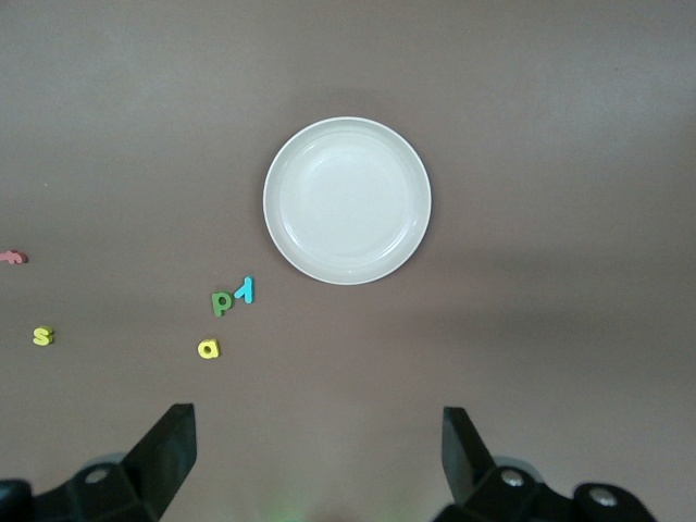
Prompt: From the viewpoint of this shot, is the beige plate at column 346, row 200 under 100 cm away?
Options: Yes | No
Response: Yes

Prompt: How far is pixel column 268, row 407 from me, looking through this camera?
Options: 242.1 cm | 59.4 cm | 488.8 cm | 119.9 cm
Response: 59.4 cm

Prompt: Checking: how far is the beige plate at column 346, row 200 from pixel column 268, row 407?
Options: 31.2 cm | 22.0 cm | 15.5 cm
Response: 31.2 cm

